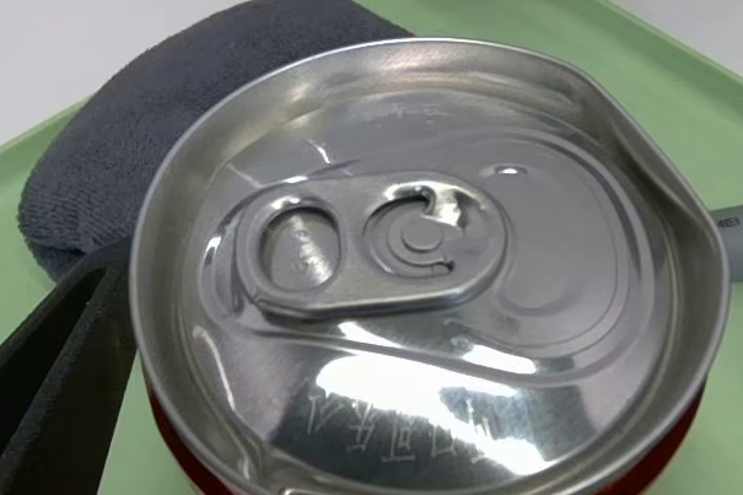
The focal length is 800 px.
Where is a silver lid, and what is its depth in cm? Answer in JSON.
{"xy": [432, 285], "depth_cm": 8.7}
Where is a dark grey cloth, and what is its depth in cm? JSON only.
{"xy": [89, 181], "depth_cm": 21.8}
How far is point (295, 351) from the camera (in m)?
0.086
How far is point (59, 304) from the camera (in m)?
0.099
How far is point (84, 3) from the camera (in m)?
0.332
